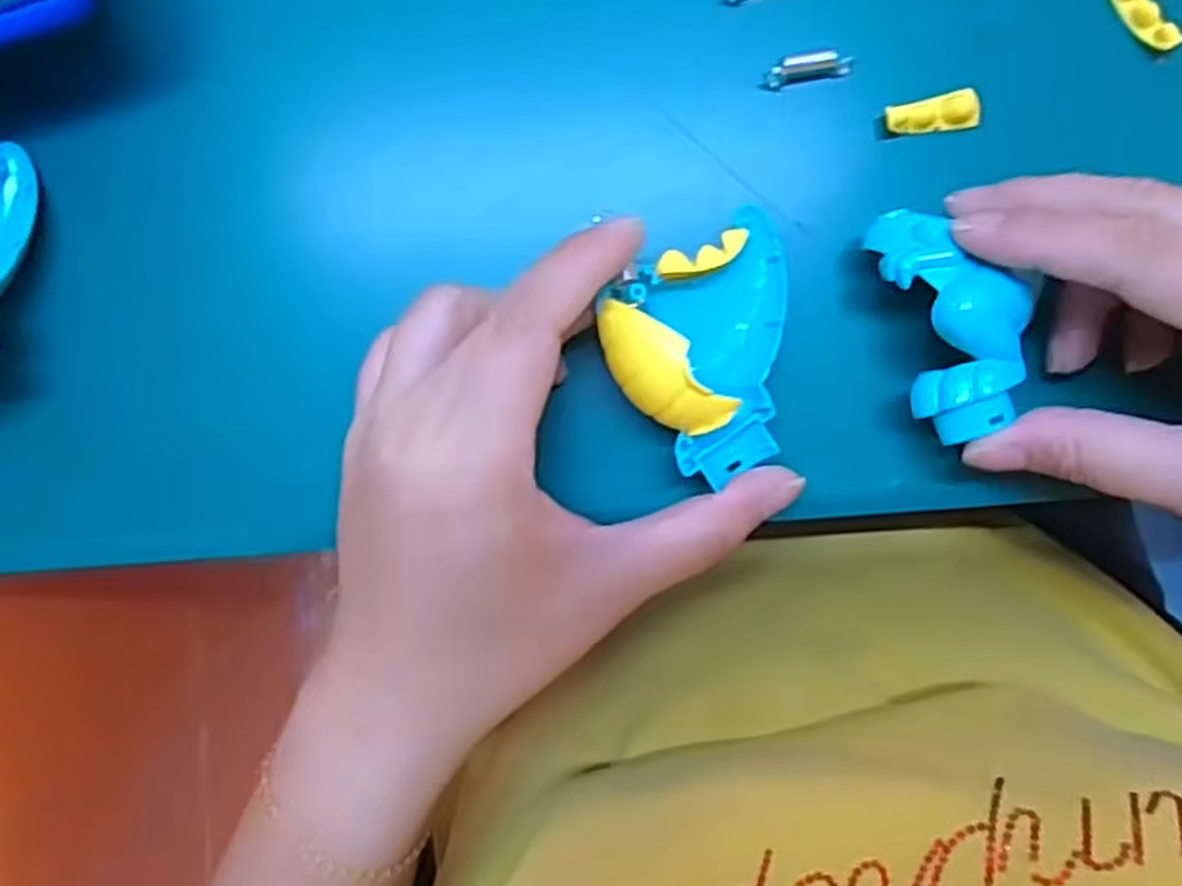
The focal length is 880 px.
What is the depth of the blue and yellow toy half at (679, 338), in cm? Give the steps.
Opposite edges: (721, 233), (721, 489)
Actual size ≈ 7.2 cm
Apparent size = 489 − 233 = 256 px
Depth = focal length × actual size / apparent size = 880 × 7.2 / 256 = 24.8 cm
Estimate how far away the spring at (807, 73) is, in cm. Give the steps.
Opposite edges: (764, 79), (850, 61)
Actual size ≈ 2.7 cm
Apparent size = √((850 − 764)² + (79 − 61)²) = 88 px
Depth = focal length × actual size / apparent size = 880 × 2.7 / 88 = 27.0 cm
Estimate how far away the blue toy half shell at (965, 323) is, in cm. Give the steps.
Opposite edges: (896, 210), (966, 444)
Actual size ≈ 6.7 cm
Apparent size = √((966 − 896)² + (444 − 210)²) = 244 px
Depth = focal length × actual size / apparent size = 880 × 6.7 / 244 = 24.2 cm
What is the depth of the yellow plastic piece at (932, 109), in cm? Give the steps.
Opposite edges: (882, 126), (981, 106)
Actual size ≈ 3.1 cm
Apparent size = √((981 − 882)² + (126 − 106)²) = 101 px
Depth = focal length × actual size / apparent size = 880 × 3.1 / 101 = 27.0 cm
